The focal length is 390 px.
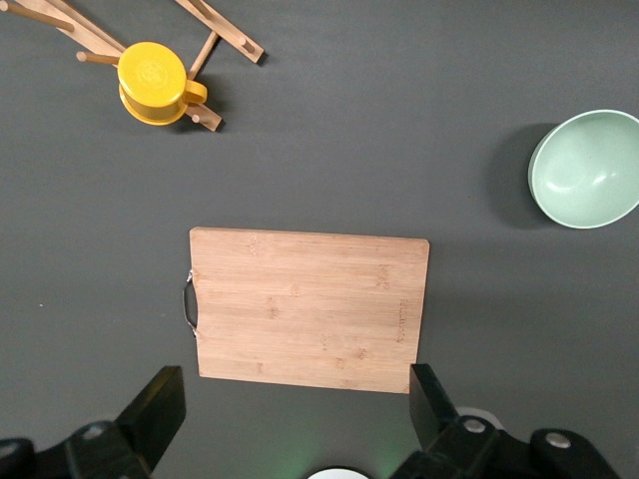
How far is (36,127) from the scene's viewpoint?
0.533 m

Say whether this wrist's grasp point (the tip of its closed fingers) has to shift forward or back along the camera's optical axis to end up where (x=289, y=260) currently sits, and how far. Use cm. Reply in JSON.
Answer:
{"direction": "forward", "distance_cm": 37.8}

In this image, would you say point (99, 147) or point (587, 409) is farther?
point (587, 409)

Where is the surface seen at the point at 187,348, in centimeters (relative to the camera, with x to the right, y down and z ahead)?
(-21.3, 16.5, 60.6)

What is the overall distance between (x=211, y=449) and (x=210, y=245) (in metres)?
0.366

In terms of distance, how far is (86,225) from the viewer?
22.26 inches

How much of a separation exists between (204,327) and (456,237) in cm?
39.1

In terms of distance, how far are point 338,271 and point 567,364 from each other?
14.38 inches

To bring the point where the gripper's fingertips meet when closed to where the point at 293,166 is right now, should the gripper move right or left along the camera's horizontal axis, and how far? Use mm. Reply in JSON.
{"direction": "left", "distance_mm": 29}

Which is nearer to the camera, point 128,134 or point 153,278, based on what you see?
point 128,134

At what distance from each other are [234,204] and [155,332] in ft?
0.814

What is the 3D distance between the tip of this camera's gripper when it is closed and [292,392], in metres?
0.482

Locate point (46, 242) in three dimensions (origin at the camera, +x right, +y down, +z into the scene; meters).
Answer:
(-0.416, -0.001, 0.578)

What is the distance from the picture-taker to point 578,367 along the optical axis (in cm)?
56.3

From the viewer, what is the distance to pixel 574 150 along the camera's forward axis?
478 mm

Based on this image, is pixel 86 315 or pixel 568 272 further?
pixel 86 315

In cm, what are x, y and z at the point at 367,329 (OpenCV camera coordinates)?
(6.6, 12.5, 56.1)

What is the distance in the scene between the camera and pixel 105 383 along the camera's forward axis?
637 mm

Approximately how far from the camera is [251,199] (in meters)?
0.536

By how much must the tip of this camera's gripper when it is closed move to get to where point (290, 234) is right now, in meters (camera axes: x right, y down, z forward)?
(-0.034, -0.076, 0.370)

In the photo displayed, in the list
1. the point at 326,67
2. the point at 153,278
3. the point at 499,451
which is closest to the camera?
the point at 499,451

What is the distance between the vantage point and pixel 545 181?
19.22 inches

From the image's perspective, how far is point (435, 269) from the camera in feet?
1.777

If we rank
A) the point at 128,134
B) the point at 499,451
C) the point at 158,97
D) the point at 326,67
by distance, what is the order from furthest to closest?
the point at 128,134 → the point at 326,67 → the point at 158,97 → the point at 499,451

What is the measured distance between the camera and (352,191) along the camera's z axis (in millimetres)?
522

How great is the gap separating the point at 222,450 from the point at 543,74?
0.735 metres

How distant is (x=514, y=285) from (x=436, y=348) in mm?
143
